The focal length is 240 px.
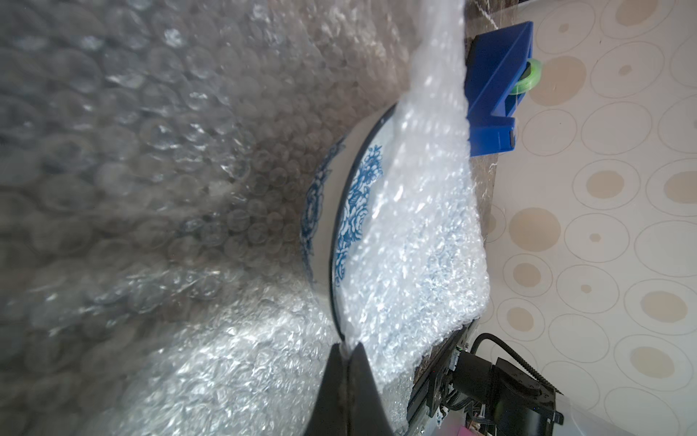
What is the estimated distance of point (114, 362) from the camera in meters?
0.080

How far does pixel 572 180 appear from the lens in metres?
0.575

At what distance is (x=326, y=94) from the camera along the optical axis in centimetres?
13.5

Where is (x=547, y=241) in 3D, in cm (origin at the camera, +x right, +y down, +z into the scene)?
(50.3, 5.5, 60.7)

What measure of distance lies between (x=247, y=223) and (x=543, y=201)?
73.8cm

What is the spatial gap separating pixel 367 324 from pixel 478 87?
32.3 centimetres

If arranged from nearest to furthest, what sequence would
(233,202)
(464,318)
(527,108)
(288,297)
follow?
(233,202), (288,297), (464,318), (527,108)

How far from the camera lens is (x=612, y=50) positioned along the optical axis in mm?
528

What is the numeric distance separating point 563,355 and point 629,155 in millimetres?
452

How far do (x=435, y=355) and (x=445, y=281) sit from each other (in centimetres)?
31.3

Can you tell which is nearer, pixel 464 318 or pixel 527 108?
pixel 464 318

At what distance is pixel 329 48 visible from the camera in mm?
132

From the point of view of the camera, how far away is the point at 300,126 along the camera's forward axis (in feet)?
0.406

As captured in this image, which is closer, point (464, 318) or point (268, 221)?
point (268, 221)

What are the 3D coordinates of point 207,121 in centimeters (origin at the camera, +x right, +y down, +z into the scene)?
(-5.1, -3.4, 9.1)

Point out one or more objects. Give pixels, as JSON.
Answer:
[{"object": "bowl", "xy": [332, 211]}, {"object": "wrap", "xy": [407, 245]}]

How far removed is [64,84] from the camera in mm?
63

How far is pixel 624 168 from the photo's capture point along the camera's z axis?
0.523 metres
